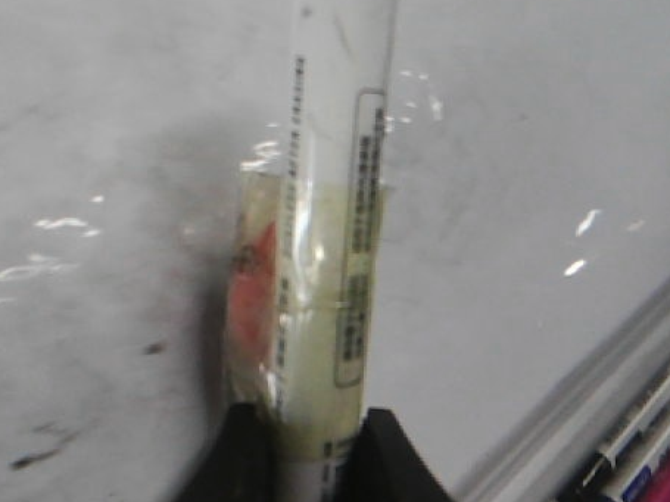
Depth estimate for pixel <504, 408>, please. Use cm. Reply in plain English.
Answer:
That's 18.5 cm.
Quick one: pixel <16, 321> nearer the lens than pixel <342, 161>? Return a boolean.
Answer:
false
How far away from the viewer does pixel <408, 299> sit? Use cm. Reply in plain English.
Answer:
16.8 cm.
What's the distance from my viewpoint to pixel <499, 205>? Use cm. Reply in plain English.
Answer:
Approximately 19.2 cm.
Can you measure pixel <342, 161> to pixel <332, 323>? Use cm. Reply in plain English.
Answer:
About 2.1 cm.
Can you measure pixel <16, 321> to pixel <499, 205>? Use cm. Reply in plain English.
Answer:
Close to 12.5 cm.
